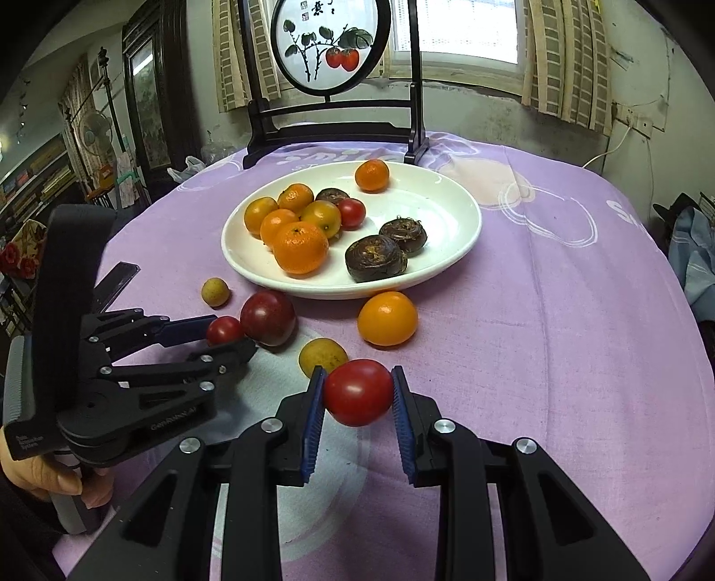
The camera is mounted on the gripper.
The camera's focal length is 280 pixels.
**Is the camera closer to the spot at (145, 181) than to the spot at (341, 367)?**
no

**how far is the spot at (145, 181) from the spot at (390, 510) in real life**
2156 mm

**What is the depth separation between the spot at (390, 510) and the spot at (504, 303), the farther of the two?**
87 mm

**Check whether the distance from the camera to the spot at (341, 292) exceeds 100 mm.**
yes

**From where the camera is, is the spot at (532, 244) the more distant one compared to the spot at (497, 202)?**
no

**Tell me how far it is between the spot at (341, 367) and the spot at (497, 202).**
308 mm

**how far away is the spot at (341, 292) from the spot at (532, 244)**
210 mm

